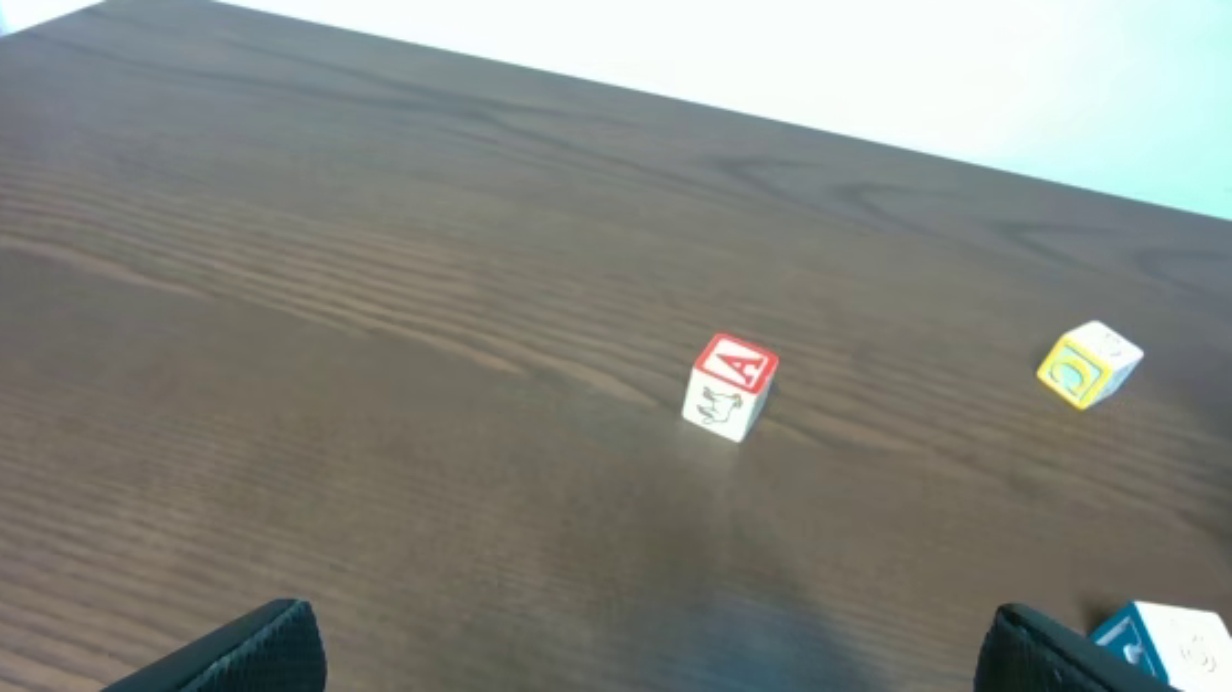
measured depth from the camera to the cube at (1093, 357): 35.6 cm
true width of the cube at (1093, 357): 3.6 cm
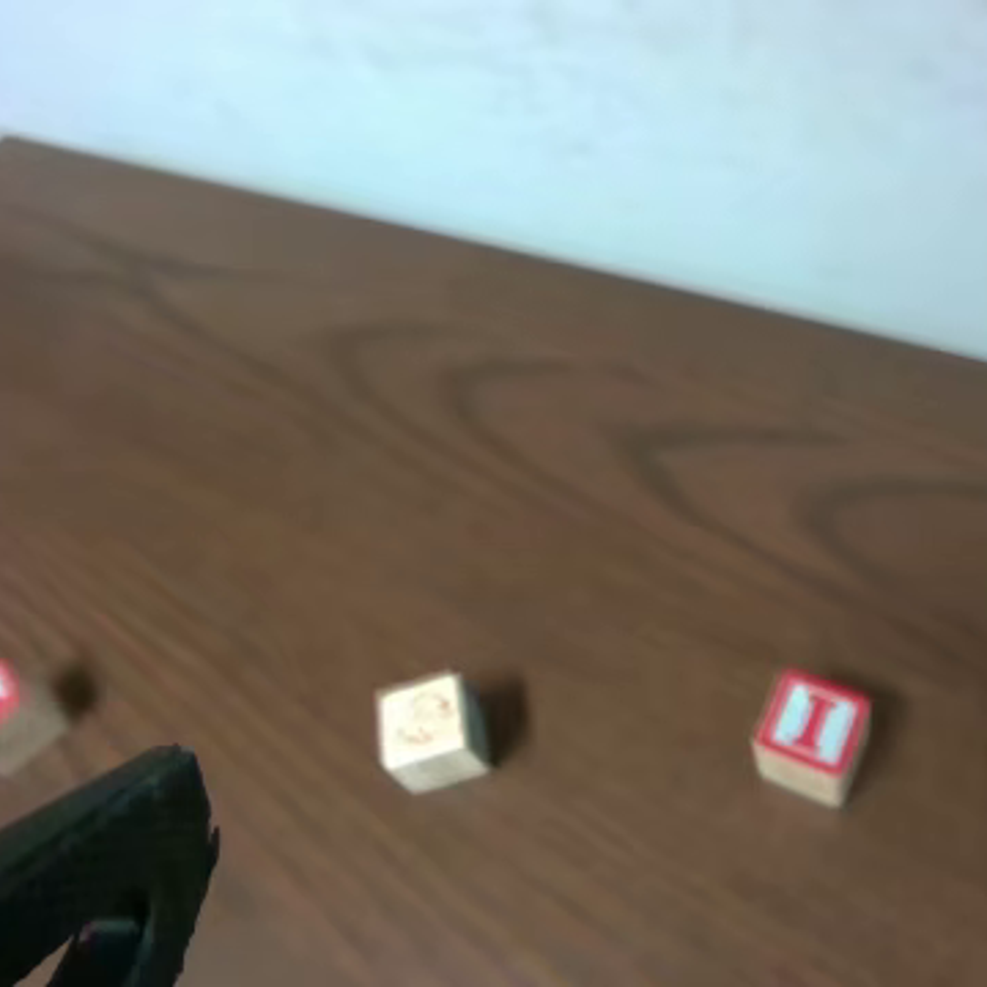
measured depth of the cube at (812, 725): 28.6 cm
